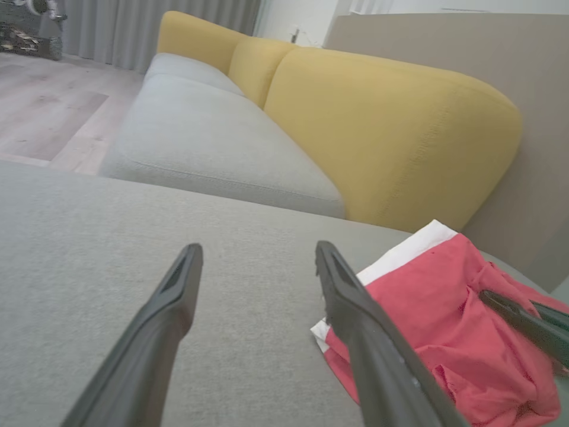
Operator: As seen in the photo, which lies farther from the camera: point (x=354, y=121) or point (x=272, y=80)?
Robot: point (x=272, y=80)
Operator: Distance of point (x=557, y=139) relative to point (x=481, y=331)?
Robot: 69.7 centimeters
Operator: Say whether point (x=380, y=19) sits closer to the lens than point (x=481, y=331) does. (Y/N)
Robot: N
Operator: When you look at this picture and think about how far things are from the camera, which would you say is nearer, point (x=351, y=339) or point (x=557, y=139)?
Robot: point (x=351, y=339)
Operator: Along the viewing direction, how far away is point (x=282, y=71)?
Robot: 142.4 centimeters
